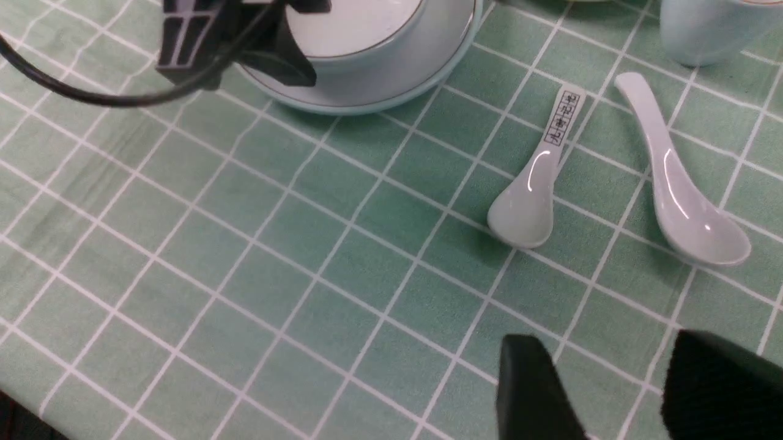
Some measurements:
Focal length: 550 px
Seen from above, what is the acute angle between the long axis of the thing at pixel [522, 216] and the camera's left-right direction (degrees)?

65

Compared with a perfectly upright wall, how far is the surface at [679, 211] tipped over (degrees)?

74

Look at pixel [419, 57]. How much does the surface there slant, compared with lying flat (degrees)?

28

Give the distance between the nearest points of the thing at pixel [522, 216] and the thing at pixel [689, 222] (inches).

0.8

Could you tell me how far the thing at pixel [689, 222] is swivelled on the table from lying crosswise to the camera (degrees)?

74

